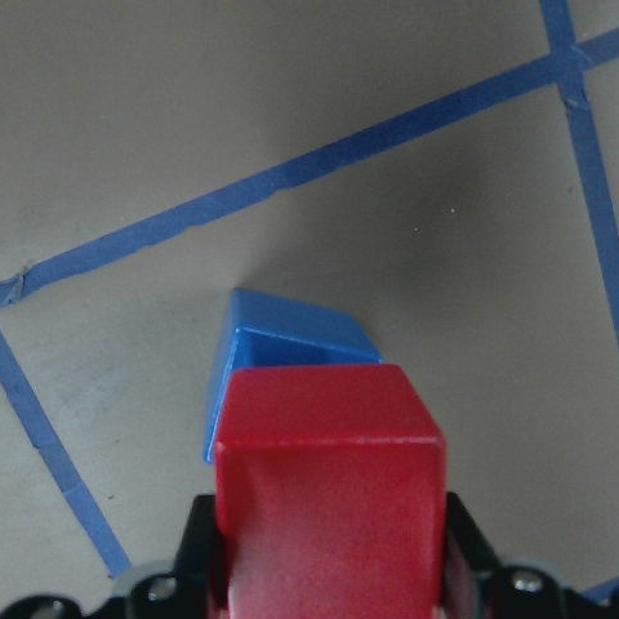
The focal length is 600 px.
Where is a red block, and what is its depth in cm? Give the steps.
Location: (330, 451)
Endpoints: (217, 491), (444, 491)
Size in the image = 444 - 217 = 227 px
Real size: about 4.9 cm
Distance from the camera = focal length * real size / size in the image = 600 * 4.9 / 227 = 13.0 cm
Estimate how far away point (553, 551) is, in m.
0.278
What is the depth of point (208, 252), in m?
0.226
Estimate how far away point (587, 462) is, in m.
0.266
